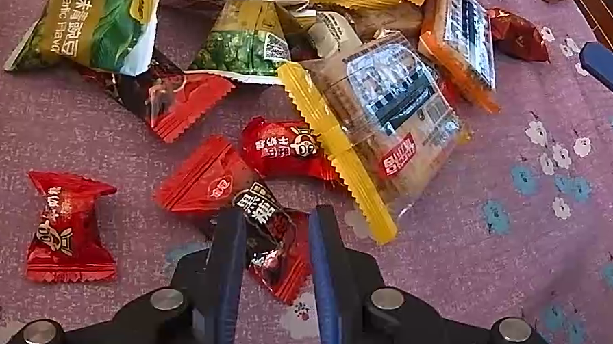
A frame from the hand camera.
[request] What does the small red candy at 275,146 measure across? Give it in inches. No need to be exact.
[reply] About 1 inch.
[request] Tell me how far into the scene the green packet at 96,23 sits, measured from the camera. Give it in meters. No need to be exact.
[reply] 0.16 meters or so.
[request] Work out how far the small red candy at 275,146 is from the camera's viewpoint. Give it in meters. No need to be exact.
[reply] That's 0.17 meters.
